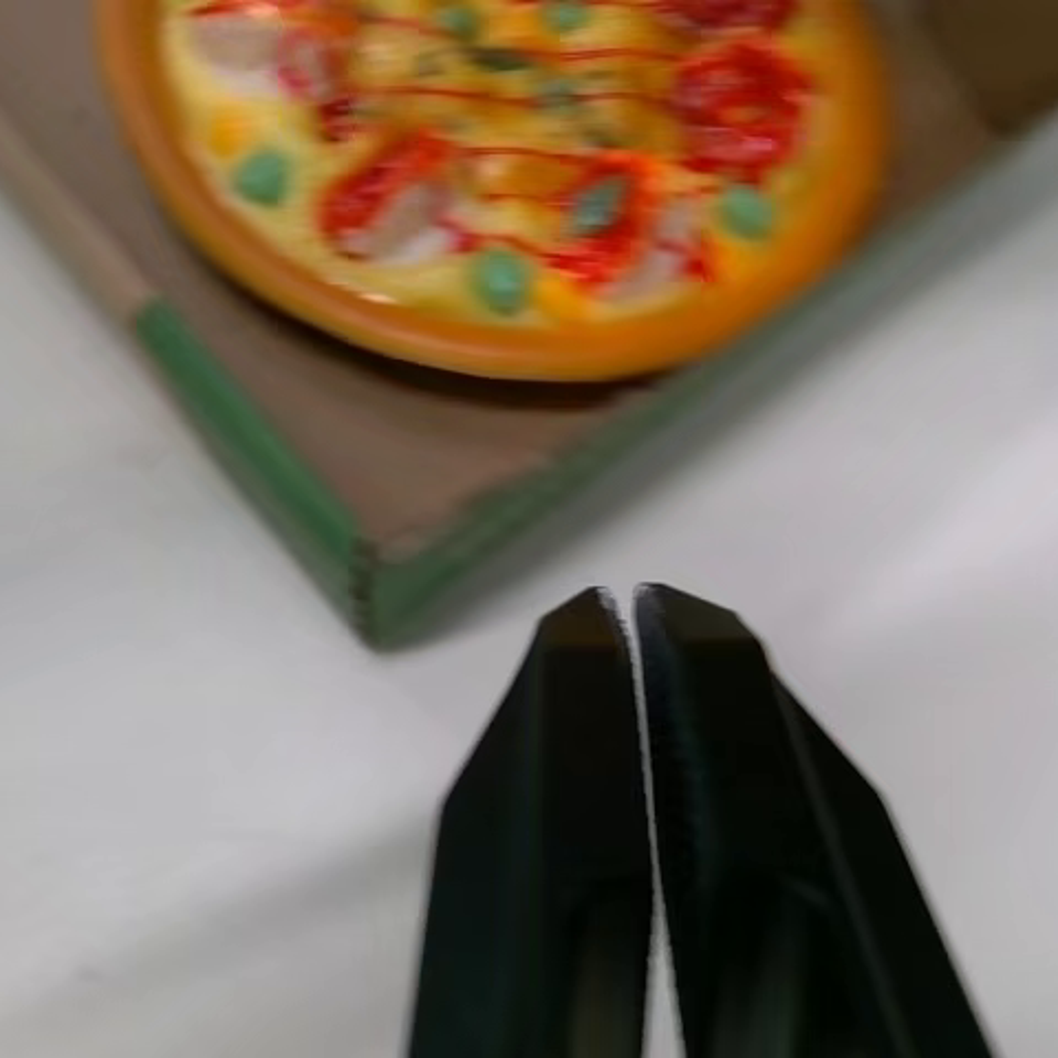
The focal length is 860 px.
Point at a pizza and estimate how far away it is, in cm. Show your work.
Pixel: (527, 188)
Edges: (195, 189), (878, 189)
Apparent span = 878 - 195 = 683 px
Actual span ≈ 14.4 cm
Depth = focal length · actual span / apparent span = 860 · 14.4 / 683 = 18.1 cm
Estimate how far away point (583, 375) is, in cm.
16.2
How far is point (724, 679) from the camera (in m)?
0.07
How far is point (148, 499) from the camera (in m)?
0.16
